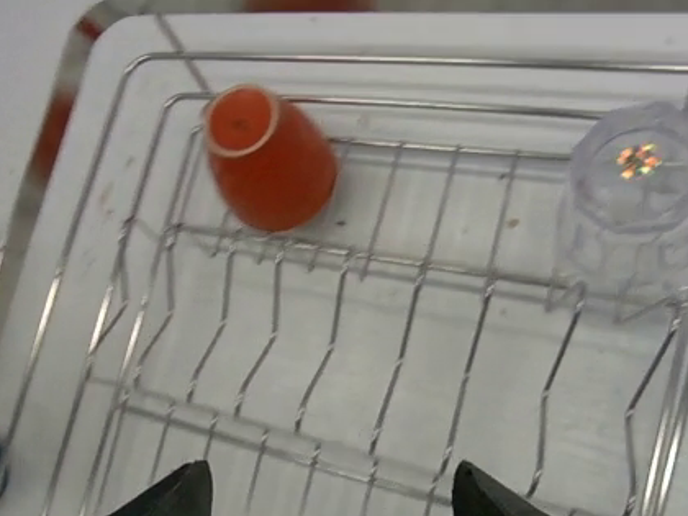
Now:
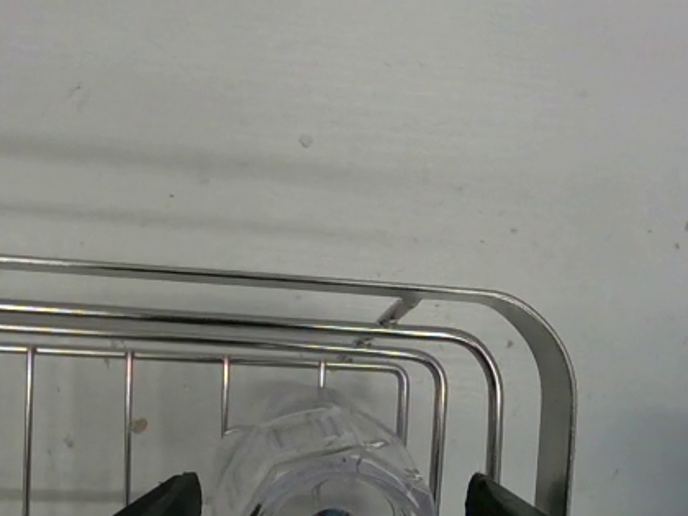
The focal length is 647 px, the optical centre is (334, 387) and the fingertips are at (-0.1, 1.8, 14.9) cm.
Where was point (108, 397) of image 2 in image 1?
[495, 202]
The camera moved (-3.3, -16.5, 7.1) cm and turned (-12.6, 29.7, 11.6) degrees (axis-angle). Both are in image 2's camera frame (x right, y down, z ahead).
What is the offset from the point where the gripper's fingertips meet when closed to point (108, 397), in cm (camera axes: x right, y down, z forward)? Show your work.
In image 1: (495, 202)
Lens distortion: small
With the camera's turn undone = (495, 202) rotated by (12.6, -29.7, -11.6) degrees = (89, 30)
Parallax in y = 30 - 397 = -367 px
Pixels from centre = 30 - 387 = -357 px
Depth = (focal length * move down - pixels from centre * move ahead) / parallax = (647 * (-16.5) - (-357) * 7.1) / (-367) = (-10675.5 - (-2534.7)) / (-367) = -8140.8 / (-367) = 22.2 cm
Right of the camera = (x - centre x) * depth / focal length = (108 - 334) * 22.2 / 647 = -7.8 cm
Down from the camera = (y - centre y) * depth / focal length = (397 - 387) * 22.2 / 647 = 0.3 cm
Offset = (right, down, depth) - fingertips = (-7.8, 0.3, 22.2) - (-0.1, 1.8, 14.9) = (-7.7, -1.5, 7.3) cm
Would the fingertips close on that exact spot? no
